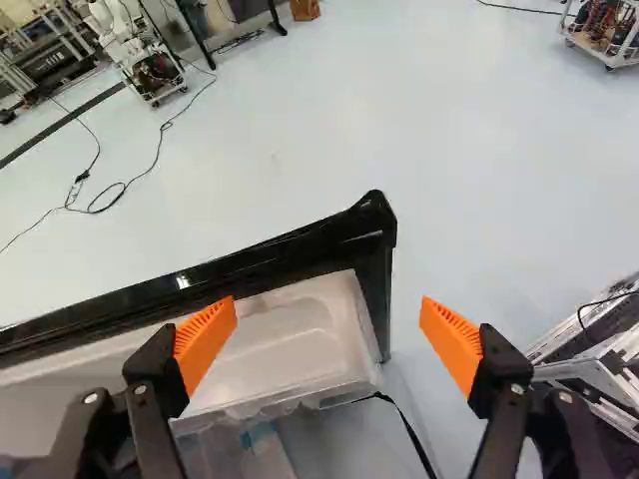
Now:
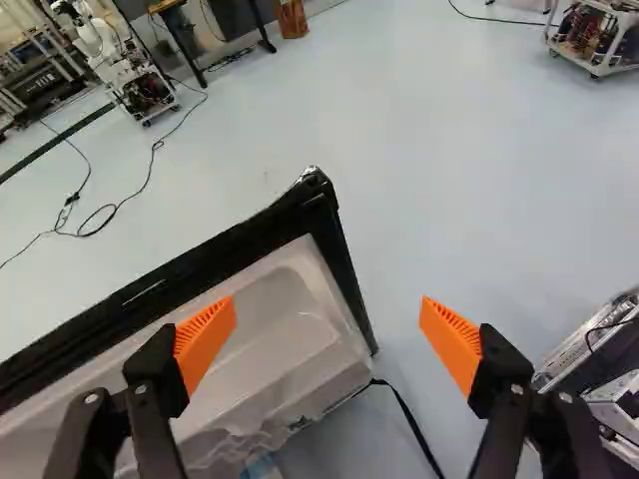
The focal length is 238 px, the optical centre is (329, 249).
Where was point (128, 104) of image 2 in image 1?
[137, 84]
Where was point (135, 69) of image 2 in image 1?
[145, 48]
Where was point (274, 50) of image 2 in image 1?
[284, 32]
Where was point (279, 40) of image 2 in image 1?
[290, 22]
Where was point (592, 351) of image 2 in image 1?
[584, 328]
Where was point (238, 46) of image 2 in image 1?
[248, 28]
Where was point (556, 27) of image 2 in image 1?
[573, 16]
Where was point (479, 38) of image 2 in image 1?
[495, 25]
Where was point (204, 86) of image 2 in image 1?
[213, 68]
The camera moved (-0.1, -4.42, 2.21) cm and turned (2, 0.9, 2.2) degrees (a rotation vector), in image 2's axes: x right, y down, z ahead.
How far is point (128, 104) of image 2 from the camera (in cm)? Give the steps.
Same point in image 1: (137, 84)
Lens distortion: small
Without the rotation = (137, 84) rotated by (-2, -0.9, -2.2) degrees = (129, 101)
Shift in y = 101 − 104 = -3 px, too small to triangulate
Depth by eye ≈ 227.9 cm
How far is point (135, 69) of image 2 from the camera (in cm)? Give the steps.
Same point in image 1: (145, 48)
Lens distortion: too large to triangulate
Depth by eye ≈ 215.5 cm
